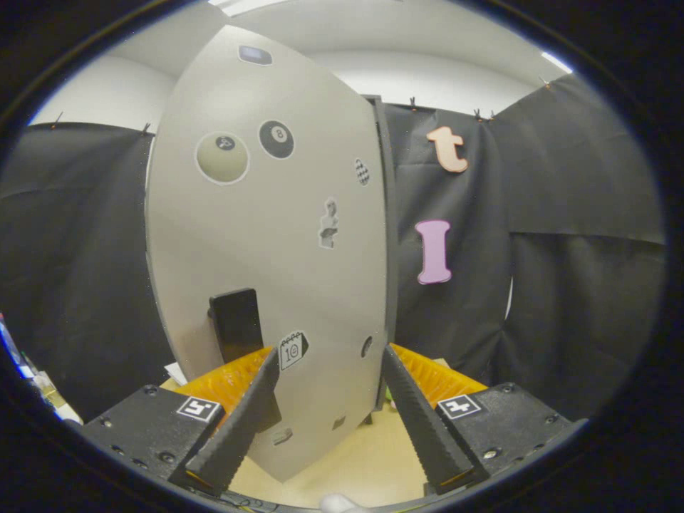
Is the spot at pixel (322,128) farther from the camera than the spot at pixel (412,233), or is it the other way around?
the spot at pixel (412,233)

Could you estimate how far the white scrap at pixel (176,372) is from the camera, in cm? Round it. Don't use digits.
fifty-five centimetres

Work out how far the spot at pixel (148,323) is from the camera's viewpoint. Use cm. Round it. Don't use digits.
eighty-one centimetres

Is the spot at pixel (489,302) at less than 40 centimetres from the camera? Yes or no?
no

